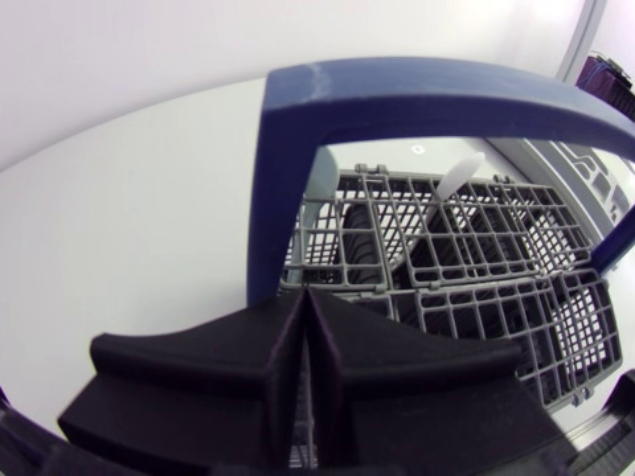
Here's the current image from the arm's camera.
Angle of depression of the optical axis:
55 deg
